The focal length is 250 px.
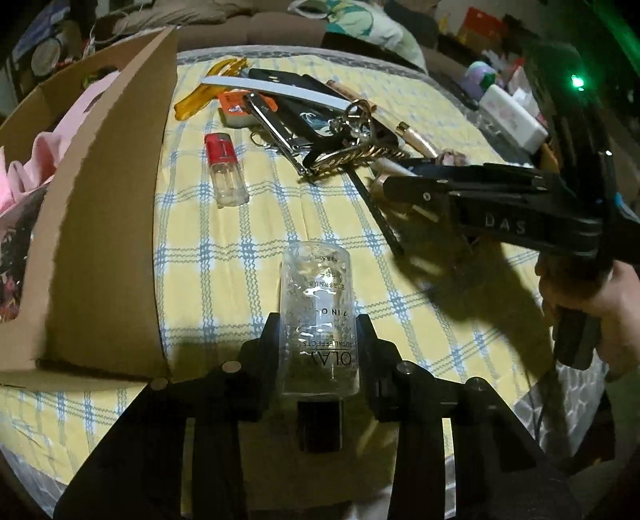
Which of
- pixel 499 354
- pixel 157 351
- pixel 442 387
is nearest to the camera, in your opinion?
pixel 442 387

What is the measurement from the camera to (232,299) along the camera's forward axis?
0.126 metres

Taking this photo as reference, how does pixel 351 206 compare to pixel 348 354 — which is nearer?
pixel 348 354

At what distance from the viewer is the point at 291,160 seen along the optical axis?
0.616 feet

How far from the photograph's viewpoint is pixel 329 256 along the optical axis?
12.6 cm

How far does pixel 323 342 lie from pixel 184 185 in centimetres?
14.2

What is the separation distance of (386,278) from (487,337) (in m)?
0.097

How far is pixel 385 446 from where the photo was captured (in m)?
0.101

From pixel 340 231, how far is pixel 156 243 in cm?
12.0

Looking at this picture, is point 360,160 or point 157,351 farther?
point 360,160

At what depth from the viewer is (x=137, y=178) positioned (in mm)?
103

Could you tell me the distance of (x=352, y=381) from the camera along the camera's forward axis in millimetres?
97

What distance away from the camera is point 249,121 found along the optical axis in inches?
7.64

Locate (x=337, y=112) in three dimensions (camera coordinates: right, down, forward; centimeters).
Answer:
(1.9, -14.0, 20.7)

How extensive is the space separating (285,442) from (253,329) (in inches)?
2.43

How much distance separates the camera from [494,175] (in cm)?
14.4

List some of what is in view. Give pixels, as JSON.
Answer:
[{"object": "cardboard box", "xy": [99, 224]}, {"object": "clear Olay bottle", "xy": [317, 320]}]

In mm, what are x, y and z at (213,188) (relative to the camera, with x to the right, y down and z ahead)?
(-73, -49, 158)
